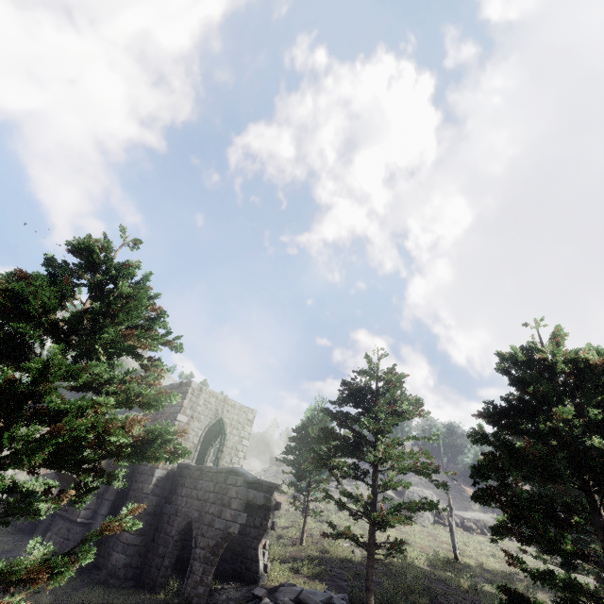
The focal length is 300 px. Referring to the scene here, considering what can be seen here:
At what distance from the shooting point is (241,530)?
16.1 meters

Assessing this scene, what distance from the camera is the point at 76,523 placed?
15.2 m

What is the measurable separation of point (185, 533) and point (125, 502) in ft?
14.8

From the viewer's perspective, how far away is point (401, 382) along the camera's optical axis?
15406 mm

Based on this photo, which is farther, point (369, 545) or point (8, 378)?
point (369, 545)

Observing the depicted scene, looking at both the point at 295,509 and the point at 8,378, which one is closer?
the point at 8,378

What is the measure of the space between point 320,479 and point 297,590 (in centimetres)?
1056

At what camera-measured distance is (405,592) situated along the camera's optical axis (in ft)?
49.5

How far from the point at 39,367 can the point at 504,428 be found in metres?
11.8

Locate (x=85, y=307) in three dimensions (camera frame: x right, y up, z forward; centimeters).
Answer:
(-502, -12, 700)

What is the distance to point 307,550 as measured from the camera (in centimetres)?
1944

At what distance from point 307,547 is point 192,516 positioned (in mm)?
9696

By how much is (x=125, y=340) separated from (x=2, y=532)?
23700 millimetres

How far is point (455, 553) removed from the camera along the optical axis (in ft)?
77.7

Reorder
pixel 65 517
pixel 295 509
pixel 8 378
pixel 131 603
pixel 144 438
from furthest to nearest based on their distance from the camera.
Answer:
pixel 295 509
pixel 65 517
pixel 131 603
pixel 144 438
pixel 8 378

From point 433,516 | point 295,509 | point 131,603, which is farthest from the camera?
point 433,516

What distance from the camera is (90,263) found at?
6863 millimetres

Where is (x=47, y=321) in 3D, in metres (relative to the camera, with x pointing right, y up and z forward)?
(-4.75, -0.36, 5.64)

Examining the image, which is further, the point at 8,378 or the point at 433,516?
the point at 433,516

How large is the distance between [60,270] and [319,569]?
62.6ft

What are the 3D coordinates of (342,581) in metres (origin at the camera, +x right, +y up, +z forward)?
(2.09, -14.59, 15.74)

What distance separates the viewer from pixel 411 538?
89.7 feet

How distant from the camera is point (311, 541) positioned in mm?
21203
